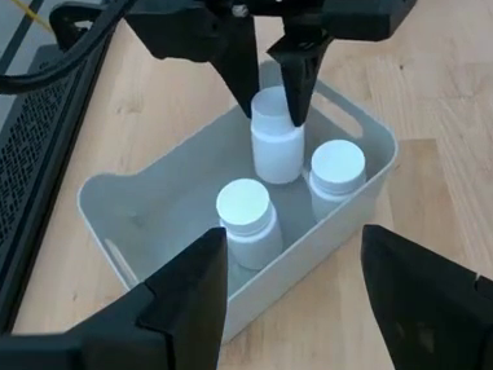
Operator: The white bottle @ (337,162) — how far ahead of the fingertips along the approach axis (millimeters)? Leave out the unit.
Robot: 167
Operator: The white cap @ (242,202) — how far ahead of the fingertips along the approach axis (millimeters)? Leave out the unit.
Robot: 153
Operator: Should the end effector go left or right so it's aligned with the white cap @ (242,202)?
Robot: left
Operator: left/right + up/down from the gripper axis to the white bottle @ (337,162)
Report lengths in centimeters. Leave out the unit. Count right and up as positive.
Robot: [+4.5, -3.8]
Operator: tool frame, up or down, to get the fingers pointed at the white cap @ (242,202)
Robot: down
